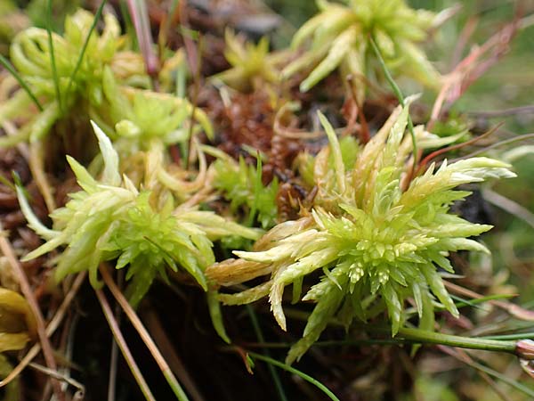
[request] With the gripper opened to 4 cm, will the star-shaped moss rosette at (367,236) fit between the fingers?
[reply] Yes.
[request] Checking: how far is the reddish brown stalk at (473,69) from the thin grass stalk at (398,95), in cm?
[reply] Around 2 cm.
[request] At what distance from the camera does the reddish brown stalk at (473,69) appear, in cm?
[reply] Around 8 cm.
